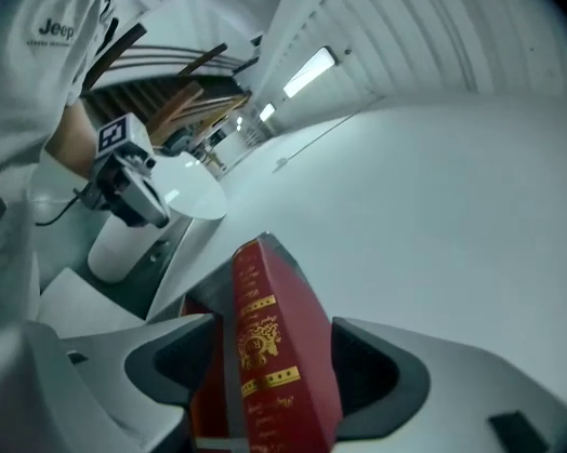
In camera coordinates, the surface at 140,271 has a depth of 98.6 cm.
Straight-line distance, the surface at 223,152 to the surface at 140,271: 540.5 cm.
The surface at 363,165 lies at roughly 59.3 cm from the camera.
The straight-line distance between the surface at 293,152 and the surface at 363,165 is 91.2 cm.
